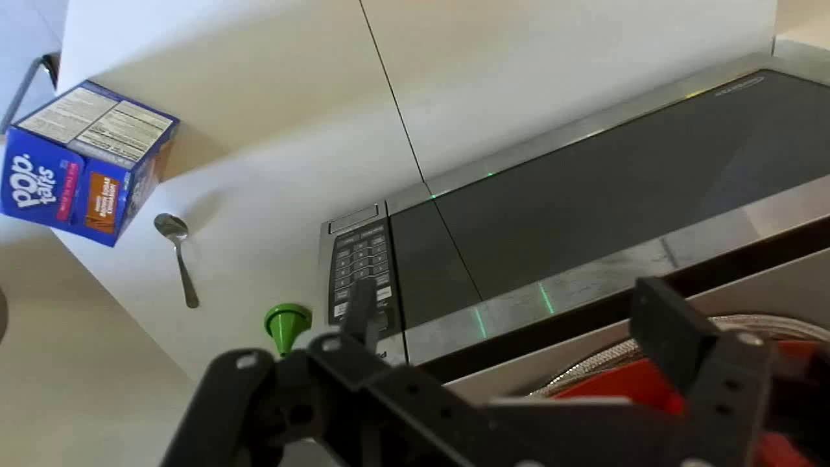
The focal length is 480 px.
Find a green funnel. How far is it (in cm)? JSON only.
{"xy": [286, 316], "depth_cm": 68.8}
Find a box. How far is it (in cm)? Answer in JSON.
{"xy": [87, 146], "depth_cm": 41.1}
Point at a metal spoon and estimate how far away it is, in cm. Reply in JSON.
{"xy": [171, 226], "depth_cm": 59.9}
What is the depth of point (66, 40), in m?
0.48
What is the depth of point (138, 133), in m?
0.46
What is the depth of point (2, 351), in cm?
85.2
